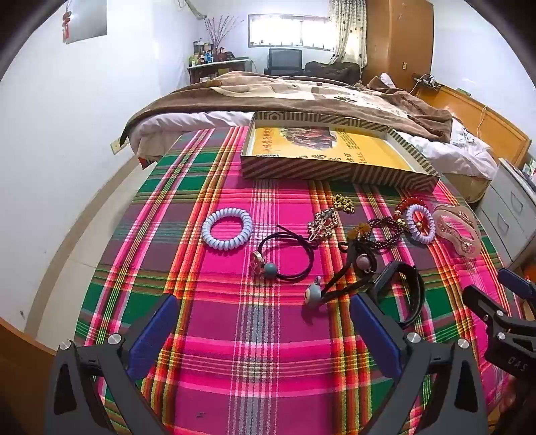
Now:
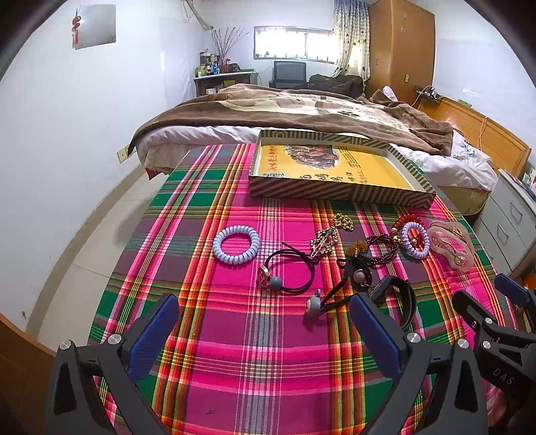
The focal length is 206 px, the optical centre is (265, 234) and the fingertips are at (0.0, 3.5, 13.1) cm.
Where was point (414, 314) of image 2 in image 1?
[422, 304]
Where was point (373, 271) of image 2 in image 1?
[377, 256]
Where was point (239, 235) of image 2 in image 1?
[231, 218]
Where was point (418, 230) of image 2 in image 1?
[423, 213]
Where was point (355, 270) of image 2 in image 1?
[359, 255]
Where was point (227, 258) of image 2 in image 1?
[217, 243]
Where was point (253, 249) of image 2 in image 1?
[245, 233]
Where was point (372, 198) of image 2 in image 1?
[372, 179]
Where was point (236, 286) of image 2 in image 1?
[227, 274]
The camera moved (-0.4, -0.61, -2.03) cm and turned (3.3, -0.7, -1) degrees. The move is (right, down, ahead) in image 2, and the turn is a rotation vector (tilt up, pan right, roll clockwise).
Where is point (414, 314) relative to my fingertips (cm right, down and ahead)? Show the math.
Same point in image 1: (422, 304)
Lens distortion: too large to triangulate
Depth ≈ 14.9 cm
Right of the camera ≈ 14.3 cm
Down from the camera ≈ 7.8 cm
Offset = (right, down, depth) − fingertips = (14.3, 7.8, 14.9) − (0.0, 3.5, 13.1) = (14.3, 4.3, 1.8) cm
If I closed now, would that point be between the fingertips? no
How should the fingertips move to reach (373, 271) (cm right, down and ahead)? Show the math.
Same point in image 1: (377, 256)
Lens distortion: too large to triangulate
Depth ≈ 20.4 cm
Right of the camera ≈ 11.9 cm
Down from the camera ≈ 4.2 cm
Offset = (right, down, depth) − fingertips = (11.9, 4.2, 20.4) − (0.0, 3.5, 13.1) = (11.9, 0.7, 7.3) cm
If I closed now, would that point be between the fingertips? no
